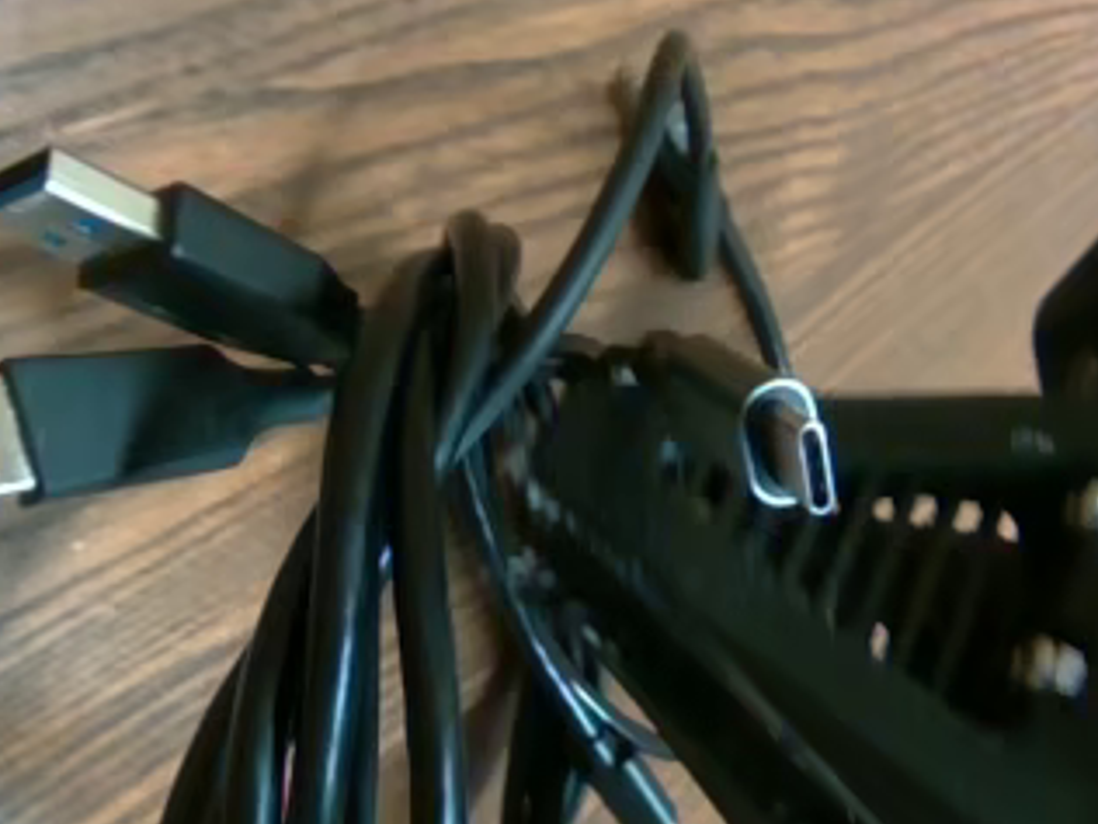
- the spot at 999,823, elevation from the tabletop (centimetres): 10.3
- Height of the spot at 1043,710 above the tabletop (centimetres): 10.3
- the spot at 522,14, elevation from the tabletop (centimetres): 0.0
